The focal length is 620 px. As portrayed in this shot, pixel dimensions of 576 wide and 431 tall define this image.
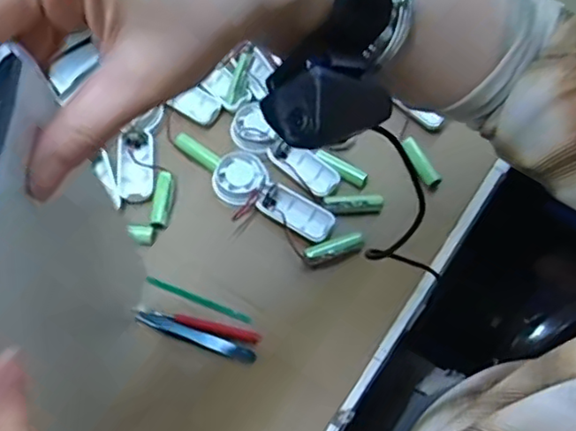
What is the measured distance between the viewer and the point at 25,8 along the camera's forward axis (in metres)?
0.182

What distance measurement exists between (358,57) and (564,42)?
124 mm

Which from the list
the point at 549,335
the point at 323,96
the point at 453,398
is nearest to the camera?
the point at 323,96

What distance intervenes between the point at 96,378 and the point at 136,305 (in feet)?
0.230

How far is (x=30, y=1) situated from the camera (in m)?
0.182

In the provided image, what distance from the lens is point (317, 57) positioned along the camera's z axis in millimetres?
271

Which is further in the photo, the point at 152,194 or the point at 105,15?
the point at 152,194

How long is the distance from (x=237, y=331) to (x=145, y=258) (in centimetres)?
9.8

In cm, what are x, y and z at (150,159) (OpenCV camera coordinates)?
(-12.0, -4.9, 53.8)

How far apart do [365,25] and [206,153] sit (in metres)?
0.293

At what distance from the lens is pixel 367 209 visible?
0.529 m

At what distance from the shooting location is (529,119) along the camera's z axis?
332mm

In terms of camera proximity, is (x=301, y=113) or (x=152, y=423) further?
(x=152, y=423)

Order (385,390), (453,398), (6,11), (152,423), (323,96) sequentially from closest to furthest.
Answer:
(6,11) → (323,96) → (453,398) → (152,423) → (385,390)

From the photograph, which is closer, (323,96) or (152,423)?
(323,96)

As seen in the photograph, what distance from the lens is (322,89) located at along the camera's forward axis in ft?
0.841

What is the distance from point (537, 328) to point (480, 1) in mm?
995

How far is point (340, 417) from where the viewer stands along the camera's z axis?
0.457 m

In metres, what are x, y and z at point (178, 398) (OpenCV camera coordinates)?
(-0.077, 0.129, 0.435)

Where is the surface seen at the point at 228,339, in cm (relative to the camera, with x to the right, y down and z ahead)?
(-4.6, 9.6, 48.0)

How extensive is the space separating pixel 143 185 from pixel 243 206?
9.1 centimetres

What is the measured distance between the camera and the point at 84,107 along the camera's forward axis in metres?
0.203

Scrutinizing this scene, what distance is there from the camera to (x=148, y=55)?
0.202m
